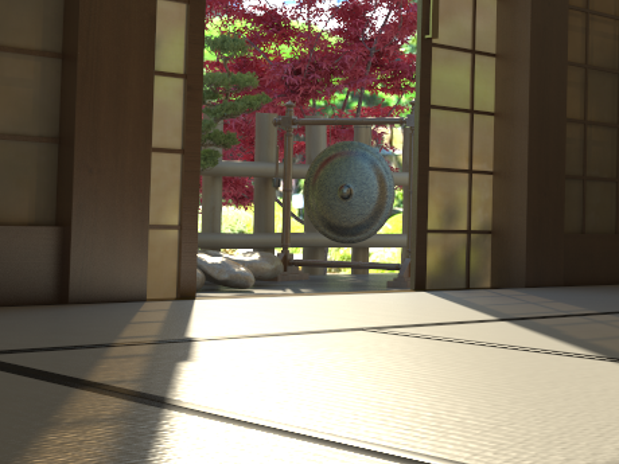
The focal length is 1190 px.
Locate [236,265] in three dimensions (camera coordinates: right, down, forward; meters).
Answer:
(-0.36, 0.16, 5.98)

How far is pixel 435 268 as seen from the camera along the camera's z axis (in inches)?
188

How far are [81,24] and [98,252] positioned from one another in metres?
0.66

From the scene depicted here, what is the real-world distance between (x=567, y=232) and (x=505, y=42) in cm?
88

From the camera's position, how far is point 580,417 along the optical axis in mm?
1632

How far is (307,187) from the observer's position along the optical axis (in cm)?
698

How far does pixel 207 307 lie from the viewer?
3470 millimetres

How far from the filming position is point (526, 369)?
216cm

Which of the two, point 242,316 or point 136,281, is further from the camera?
point 136,281

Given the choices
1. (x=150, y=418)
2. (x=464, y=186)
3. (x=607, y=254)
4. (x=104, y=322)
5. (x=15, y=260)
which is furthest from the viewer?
(x=607, y=254)

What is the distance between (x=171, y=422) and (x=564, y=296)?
2.94 m

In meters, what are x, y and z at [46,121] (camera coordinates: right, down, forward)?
(-0.76, -0.32, 3.56)

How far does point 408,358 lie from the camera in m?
2.30

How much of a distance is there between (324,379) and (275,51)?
8263mm

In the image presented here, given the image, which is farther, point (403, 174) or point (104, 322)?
point (403, 174)

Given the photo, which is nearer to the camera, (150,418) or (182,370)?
(150,418)

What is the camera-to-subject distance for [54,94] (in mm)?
3571

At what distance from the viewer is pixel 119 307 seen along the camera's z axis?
3410 mm

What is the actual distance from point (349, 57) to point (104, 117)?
16.8ft

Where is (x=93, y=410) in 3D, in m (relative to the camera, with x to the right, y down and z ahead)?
(-0.29, 0.24, 1.65)

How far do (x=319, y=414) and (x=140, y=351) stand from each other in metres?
0.79

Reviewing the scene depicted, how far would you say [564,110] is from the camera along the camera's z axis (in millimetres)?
4979

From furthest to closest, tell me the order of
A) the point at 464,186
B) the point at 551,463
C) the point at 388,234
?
1. the point at 388,234
2. the point at 464,186
3. the point at 551,463
